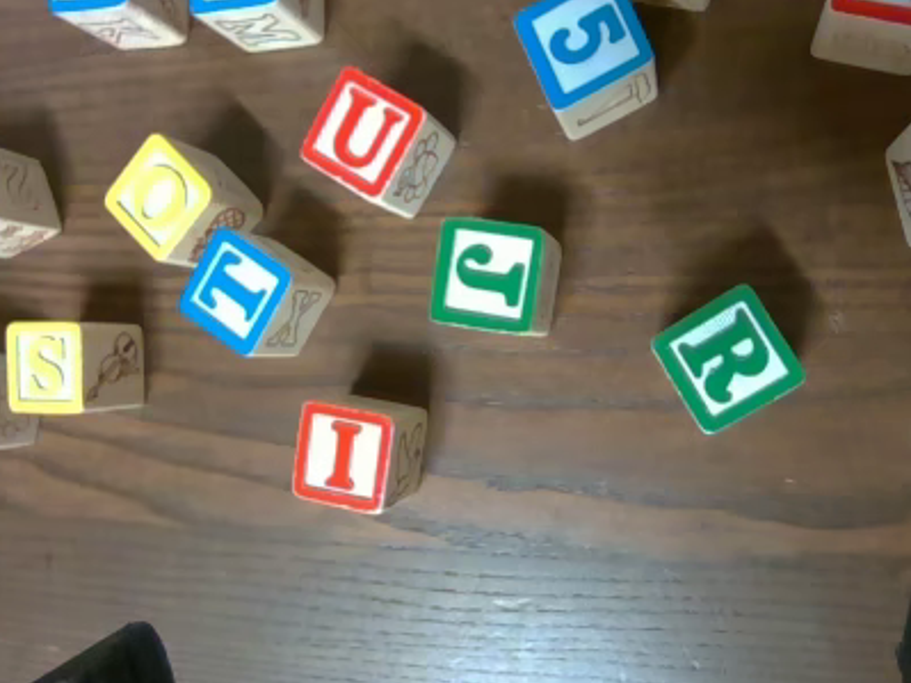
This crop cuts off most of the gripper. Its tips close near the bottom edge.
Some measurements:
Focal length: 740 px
- fingertip plane to the yellow-topped cube @ x=74, y=362 (metres): 0.149
- the wooden cube @ x=364, y=432 ahead of fingertips along the tool axis (metres): 0.121
- the wooden cube @ x=364, y=432 sideways distance from gripper (metres; positive means right): -0.044
- the yellow-topped cube @ x=74, y=362 left-right relation to gripper: left
